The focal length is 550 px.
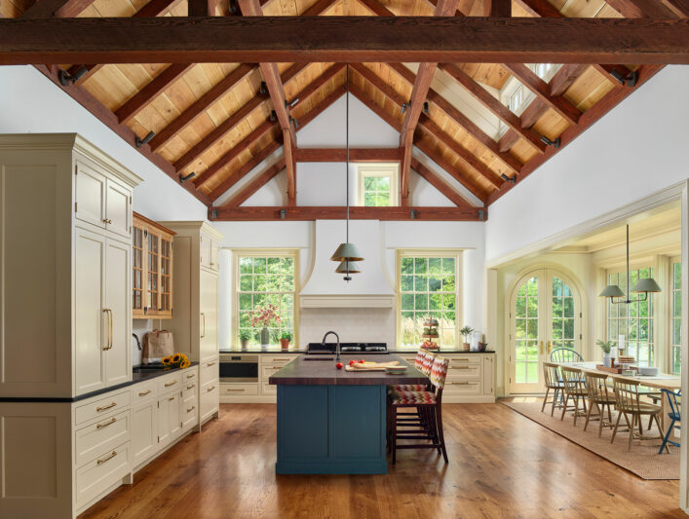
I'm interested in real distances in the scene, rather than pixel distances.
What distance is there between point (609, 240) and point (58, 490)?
7.75 meters

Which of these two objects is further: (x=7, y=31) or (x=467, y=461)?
(x=467, y=461)

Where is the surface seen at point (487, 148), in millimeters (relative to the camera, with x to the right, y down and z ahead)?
(1907, -1479, 7325)

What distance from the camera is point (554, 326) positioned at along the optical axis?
9.20m

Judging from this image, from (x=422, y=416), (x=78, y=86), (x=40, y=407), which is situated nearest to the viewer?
(x=40, y=407)

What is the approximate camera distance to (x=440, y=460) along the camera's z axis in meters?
5.12

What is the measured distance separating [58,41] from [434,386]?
14.2 ft

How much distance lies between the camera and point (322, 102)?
8.75 m

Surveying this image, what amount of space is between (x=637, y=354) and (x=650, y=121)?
5.27m

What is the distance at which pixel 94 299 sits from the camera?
3863mm

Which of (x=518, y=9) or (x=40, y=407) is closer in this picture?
(x=40, y=407)

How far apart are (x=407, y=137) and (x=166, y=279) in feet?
13.0

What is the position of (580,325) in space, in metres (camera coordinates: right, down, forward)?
(3.95, 1.11, 9.18)

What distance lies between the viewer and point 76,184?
3.63 meters

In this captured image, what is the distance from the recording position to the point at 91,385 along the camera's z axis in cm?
374

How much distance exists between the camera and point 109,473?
4015 millimetres

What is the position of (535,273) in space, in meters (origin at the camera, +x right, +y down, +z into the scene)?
(3.19, 0.23, 9.17)

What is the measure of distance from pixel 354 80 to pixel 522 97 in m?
2.84

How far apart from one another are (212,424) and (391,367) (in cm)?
303

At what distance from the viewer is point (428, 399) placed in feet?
16.8

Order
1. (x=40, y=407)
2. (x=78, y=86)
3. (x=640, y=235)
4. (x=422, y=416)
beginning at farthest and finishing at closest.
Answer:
1. (x=640, y=235)
2. (x=422, y=416)
3. (x=78, y=86)
4. (x=40, y=407)

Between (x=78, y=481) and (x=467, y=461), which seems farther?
(x=467, y=461)

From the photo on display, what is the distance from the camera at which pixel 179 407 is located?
18.7ft
